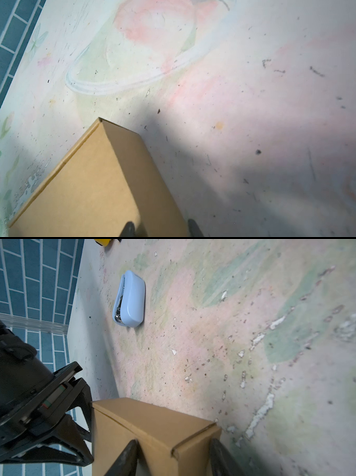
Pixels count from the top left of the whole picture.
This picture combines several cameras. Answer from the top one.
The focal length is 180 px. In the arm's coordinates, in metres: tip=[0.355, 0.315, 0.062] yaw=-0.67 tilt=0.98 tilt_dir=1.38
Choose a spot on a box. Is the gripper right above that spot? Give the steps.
Box: at (79, 196)
Going straight down, the gripper lands at: (155, 230)
Error right in the picture ≈ -0.063 m
Error up in the picture ≈ 0.017 m
Picture right, in the arm's axes = (cos(yaw), sin(yaw)) = (cos(-0.67), sin(-0.67)) = (0.784, -0.621)
Picture up, in the arm's axes = (-sin(yaw), cos(yaw)) = (0.621, 0.784)
Move = error right × picture right + error up × picture up = -0.063 × (0.784, -0.621) + 0.017 × (0.621, 0.784) = (-0.039, 0.052) m
New position = tip + move = (0.355, 0.315) + (-0.039, 0.052) = (0.316, 0.367) m
Length of the move = √((-0.039)² + 0.052²) = 0.065 m
Lined up (within 0.02 m)? 0.065 ≥ 0.02, so no
